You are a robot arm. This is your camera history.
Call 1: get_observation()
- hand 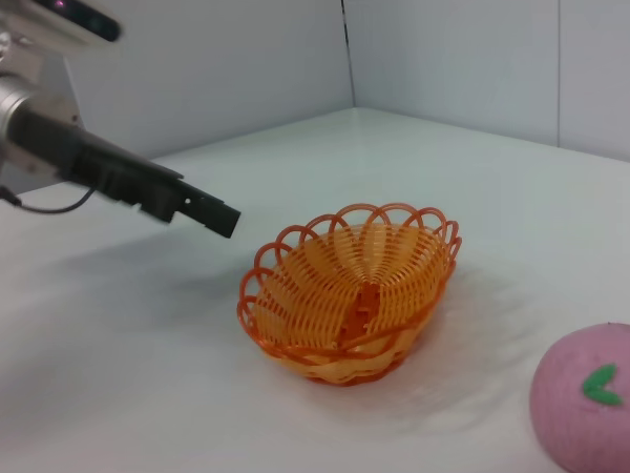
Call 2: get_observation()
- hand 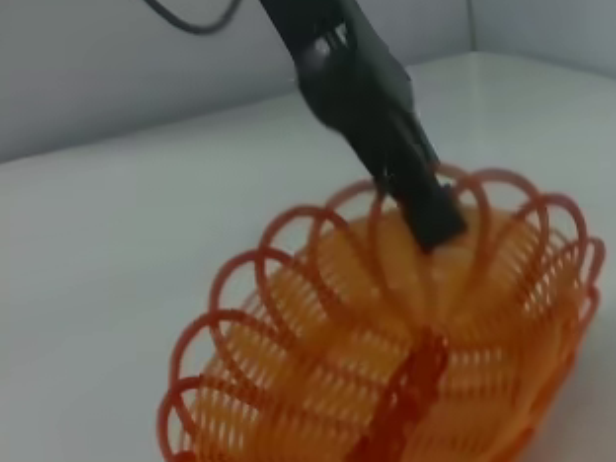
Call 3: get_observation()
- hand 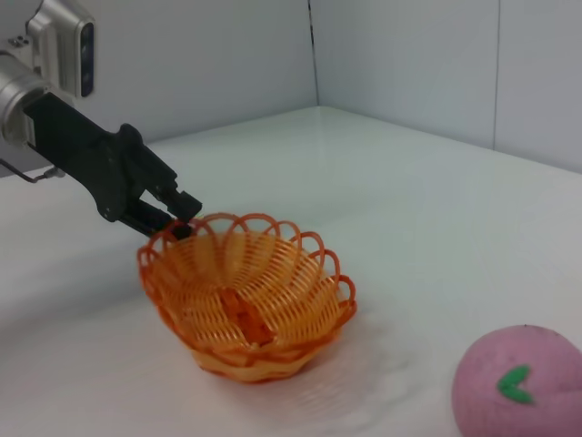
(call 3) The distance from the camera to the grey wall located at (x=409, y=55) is 78.1 centimetres.
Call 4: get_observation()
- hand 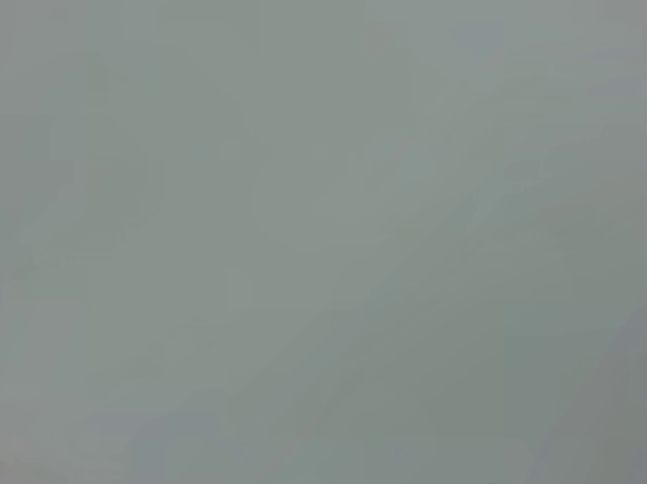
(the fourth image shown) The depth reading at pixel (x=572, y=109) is 40.9 centimetres.
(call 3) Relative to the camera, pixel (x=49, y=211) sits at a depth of 65.7 centimetres.
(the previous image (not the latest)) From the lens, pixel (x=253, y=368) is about 30.2 centimetres away.
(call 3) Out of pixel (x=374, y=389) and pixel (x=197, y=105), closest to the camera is pixel (x=374, y=389).
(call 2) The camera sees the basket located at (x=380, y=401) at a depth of 42.2 centimetres.
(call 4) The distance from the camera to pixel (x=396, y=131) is 43.9 centimetres.
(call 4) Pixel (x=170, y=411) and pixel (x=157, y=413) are 0.5 centimetres apart.
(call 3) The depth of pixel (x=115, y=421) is 31.7 centimetres.
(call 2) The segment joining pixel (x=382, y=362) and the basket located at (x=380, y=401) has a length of 1.7 centimetres.
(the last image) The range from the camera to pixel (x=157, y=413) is 40.2 centimetres.
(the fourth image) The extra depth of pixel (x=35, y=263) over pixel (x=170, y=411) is 7.8 centimetres.
